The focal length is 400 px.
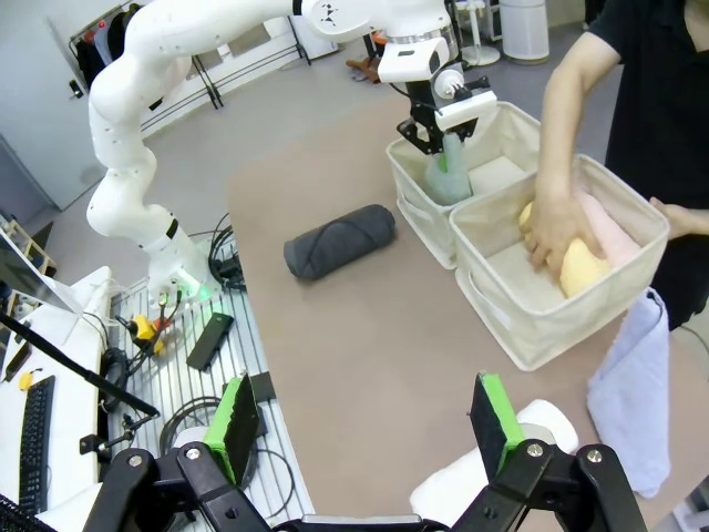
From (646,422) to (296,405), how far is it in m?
0.50

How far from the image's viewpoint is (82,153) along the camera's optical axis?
11.066 feet

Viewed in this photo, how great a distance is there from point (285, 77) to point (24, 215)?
346.5 centimetres

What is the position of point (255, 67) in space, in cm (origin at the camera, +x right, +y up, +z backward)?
(-106.7, 220.3, -378.5)

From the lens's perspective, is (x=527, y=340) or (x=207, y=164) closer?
(x=527, y=340)

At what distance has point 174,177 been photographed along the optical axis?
3.02m

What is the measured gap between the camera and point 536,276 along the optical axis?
0.62 metres

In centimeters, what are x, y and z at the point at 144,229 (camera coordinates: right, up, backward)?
(-49.4, 10.6, -85.0)

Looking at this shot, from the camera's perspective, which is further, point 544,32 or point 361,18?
point 544,32

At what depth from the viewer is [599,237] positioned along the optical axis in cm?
55.0

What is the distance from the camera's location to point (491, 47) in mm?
3020

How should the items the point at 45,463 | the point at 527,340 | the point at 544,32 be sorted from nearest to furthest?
the point at 527,340 → the point at 45,463 → the point at 544,32

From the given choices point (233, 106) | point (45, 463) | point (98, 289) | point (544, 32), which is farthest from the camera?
point (233, 106)

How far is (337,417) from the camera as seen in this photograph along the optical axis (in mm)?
576

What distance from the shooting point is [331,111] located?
2944 mm

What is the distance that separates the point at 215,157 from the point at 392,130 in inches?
95.01

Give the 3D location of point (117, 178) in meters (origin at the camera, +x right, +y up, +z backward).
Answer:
(-0.514, 0.208, -0.748)

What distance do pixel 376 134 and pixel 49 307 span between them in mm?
1229

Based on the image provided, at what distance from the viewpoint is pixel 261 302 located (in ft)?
2.48

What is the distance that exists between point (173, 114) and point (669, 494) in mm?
4617

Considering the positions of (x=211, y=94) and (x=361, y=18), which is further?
(x=211, y=94)

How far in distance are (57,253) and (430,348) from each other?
381.2cm

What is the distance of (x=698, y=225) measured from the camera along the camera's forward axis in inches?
19.14
